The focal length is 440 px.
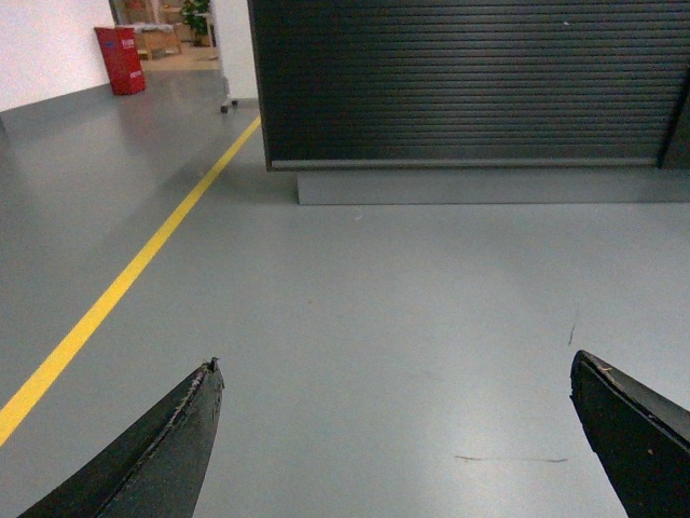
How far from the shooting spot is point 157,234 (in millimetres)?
1400

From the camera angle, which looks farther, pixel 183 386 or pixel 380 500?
pixel 380 500

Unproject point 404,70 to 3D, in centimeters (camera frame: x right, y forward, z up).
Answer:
(15.2, 131.1, 59.9)

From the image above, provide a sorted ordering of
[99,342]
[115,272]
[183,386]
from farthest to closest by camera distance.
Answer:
[115,272]
[99,342]
[183,386]

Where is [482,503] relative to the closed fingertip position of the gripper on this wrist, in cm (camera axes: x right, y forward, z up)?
(18.5, 55.0, -33.5)

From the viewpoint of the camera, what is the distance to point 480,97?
4.414 feet

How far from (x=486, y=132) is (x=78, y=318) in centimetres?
127.9

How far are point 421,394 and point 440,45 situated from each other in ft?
3.333

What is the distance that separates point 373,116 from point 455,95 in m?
0.261

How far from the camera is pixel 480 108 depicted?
4.466 ft

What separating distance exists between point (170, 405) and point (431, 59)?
1402 mm

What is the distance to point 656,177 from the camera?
152.6 centimetres

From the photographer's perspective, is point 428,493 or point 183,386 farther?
point 428,493

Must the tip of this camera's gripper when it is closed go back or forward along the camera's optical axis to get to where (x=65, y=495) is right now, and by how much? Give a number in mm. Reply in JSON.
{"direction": "back", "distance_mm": 35}

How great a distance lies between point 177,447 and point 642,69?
1.659 metres

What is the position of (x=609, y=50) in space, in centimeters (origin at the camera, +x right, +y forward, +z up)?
(76.3, 128.6, 65.2)

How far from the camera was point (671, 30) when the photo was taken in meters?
1.265

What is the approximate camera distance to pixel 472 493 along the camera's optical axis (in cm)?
66.3

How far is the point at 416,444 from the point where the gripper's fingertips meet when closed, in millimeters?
703

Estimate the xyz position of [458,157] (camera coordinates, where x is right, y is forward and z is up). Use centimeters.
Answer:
(34.4, 143.4, 36.7)

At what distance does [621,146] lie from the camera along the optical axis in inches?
55.88

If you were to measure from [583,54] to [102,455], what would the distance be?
1571mm

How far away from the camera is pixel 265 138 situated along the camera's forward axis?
140.9 cm

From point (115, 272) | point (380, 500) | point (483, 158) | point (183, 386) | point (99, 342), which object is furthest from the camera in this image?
point (483, 158)

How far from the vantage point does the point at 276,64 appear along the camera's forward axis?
1309 millimetres

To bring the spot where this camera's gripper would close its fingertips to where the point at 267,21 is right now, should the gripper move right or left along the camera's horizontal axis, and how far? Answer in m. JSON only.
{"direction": "left", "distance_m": 0.262}

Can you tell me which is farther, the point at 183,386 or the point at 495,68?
the point at 495,68
